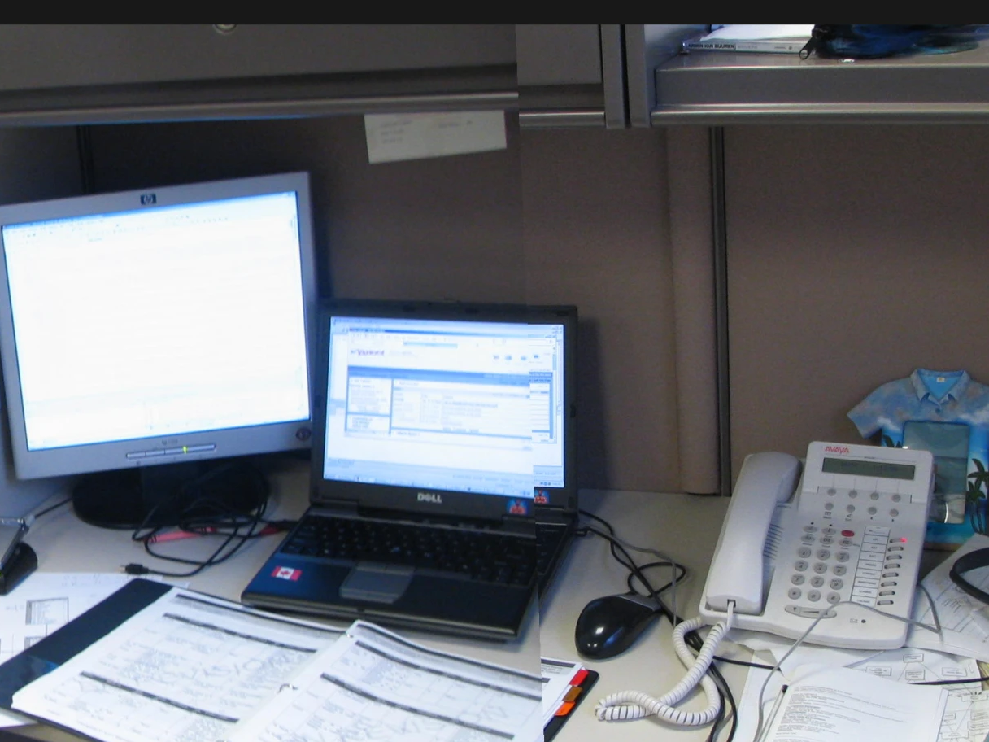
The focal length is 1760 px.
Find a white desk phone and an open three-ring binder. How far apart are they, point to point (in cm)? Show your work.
White desk phone: pixel (807, 560), depth ≈ 165.8 cm
Open three-ring binder: pixel (298, 714), depth ≈ 154.3 cm
Gap across the image ≈ 48.0 cm
Depth gap = 165.8 - 154.3 = 11.5 cm
Straight-line distance = √(gap across the image² + depth gap²) = √(48.0² + 11.5²) = 49.4 cm
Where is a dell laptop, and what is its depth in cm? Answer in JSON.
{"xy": [434, 468], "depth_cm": 185.8}
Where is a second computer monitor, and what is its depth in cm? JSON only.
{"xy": [154, 324], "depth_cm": 188.8}
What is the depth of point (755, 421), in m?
1.915
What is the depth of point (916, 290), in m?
1.789
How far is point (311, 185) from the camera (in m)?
1.945
